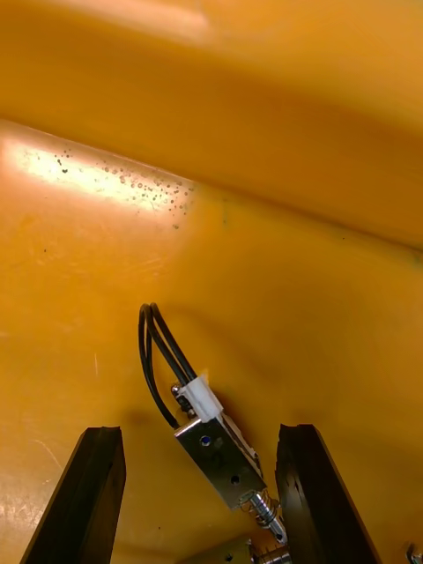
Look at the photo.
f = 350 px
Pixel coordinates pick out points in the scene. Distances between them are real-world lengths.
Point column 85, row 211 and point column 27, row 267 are 0.026 meters apart.
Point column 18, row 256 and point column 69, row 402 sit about 0.051 meters from each other.
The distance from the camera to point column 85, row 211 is 0.109 meters.
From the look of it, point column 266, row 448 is 0.116 meters from the camera.
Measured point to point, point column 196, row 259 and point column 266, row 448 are 0.068 meters apart.
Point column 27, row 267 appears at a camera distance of 0.110 meters.
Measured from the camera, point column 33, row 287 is 0.111 meters away.
